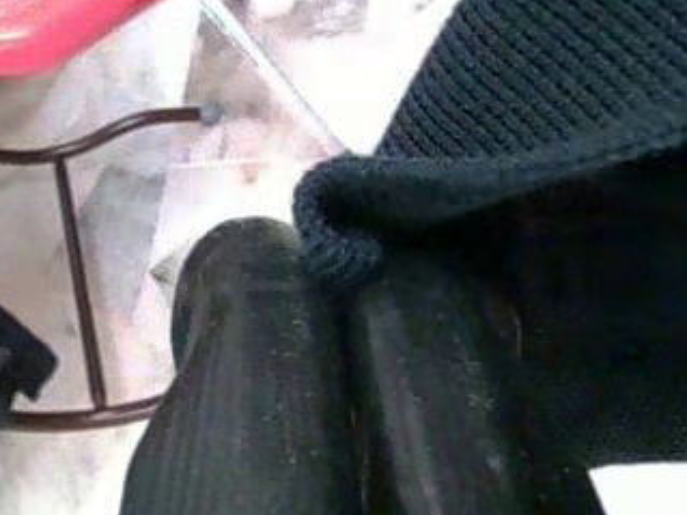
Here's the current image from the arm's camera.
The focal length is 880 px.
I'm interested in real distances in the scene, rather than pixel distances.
distance from pixel [52, 451] to pixel [18, 442]: 0.06 metres
pixel [194, 182] distance from pixel [177, 205]: 0.04 metres
closer to camera (pixel [16, 477] vs pixel [470, 393]): Pixel [470, 393]
pixel [177, 205] camera range: 1.06 metres
pixel [153, 225] depth estimate: 1.06 metres
dist pixel [16, 477] to pixel [153, 225]: 0.34 metres
camera-to-pixel [52, 451] distance: 0.97 metres
